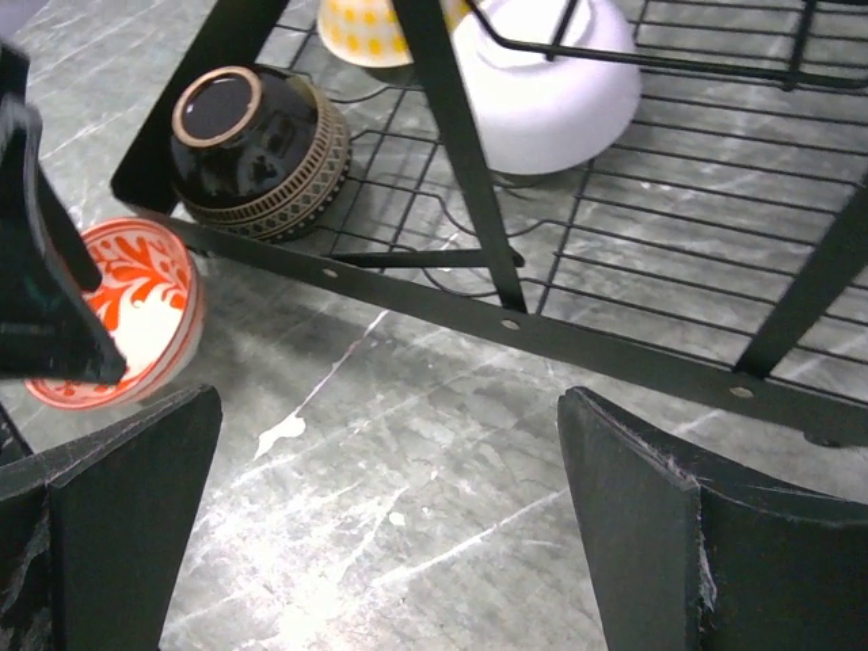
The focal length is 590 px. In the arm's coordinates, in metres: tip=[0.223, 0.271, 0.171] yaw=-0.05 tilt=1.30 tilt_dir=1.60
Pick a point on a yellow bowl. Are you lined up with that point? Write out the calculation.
Yellow bowl: at (358, 26)
Where the gripper would land if it went straight down: (491, 488)
Error right in the image ≈ -0.060 m
Error up in the image ≈ 0.275 m
Image right, in the arm's axes = (cos(yaw), sin(yaw)) = (cos(-0.05), sin(-0.05)) = (0.999, -0.050)
Image up, in the arm's axes = (-sin(yaw), cos(yaw)) = (0.050, 0.999)
Move = error right · image right + error up · image up = -0.060 · (0.999, -0.050) + 0.275 · (0.050, 0.999) = (-0.046, 0.278) m
Goal = tip + move = (0.223, 0.271) + (-0.046, 0.278) = (0.177, 0.549) m
Length of the move = √((-0.046)² + 0.278²) = 0.282 m
Lined up (within 0.02 m)? 0.282 ≥ 0.02, so no
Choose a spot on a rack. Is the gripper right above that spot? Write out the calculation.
Rack: at (737, 265)
Where the gripper would land if it went straight down: (491, 488)
Error right in the image ≈ 0.132 m
Error up in the image ≈ 0.106 m
Image right, in the arm's axes = (cos(yaw), sin(yaw)) = (cos(-0.05), sin(-0.05)) = (0.999, -0.050)
Image up, in the arm's axes = (-sin(yaw), cos(yaw)) = (0.050, 0.999)
Move = error right · image right + error up · image up = 0.132 · (0.999, -0.050) + 0.106 · (0.050, 0.999) = (0.137, 0.099) m
Goal = tip + move = (0.223, 0.271) + (0.137, 0.099) = (0.360, 0.370) m
Length of the move = √(0.137² + 0.099²) = 0.169 m
Lined up (within 0.02 m)? 0.169 ≥ 0.02, so no
